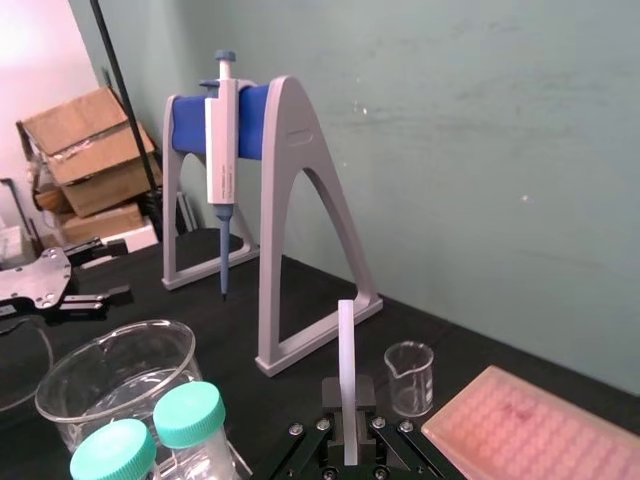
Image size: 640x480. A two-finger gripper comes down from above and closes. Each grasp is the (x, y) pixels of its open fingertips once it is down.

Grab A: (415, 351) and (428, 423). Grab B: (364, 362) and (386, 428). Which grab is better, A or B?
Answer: A

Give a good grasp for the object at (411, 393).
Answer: [[374, 384], [447, 383]]

